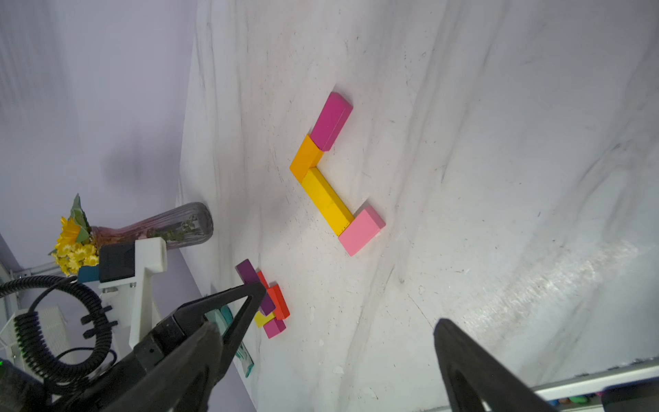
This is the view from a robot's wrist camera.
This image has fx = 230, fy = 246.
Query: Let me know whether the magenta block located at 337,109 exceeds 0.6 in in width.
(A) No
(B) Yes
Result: B
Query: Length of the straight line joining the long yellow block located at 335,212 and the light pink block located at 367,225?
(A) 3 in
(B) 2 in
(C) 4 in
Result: B
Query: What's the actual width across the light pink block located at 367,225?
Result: 1 in.
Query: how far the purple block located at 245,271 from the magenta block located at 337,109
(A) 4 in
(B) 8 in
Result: B
